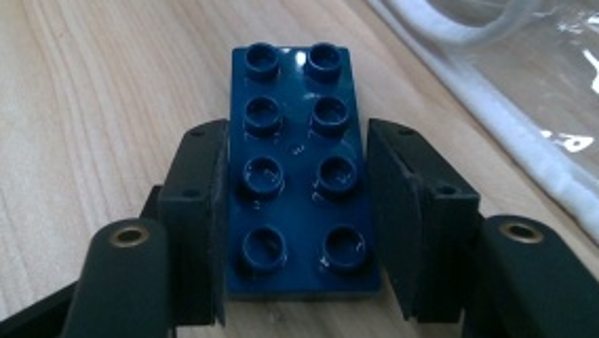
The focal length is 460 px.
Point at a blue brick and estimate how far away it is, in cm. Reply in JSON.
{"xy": [298, 167], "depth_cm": 9.3}
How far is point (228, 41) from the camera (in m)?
0.138
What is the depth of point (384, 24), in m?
0.143
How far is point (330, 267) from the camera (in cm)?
8.2
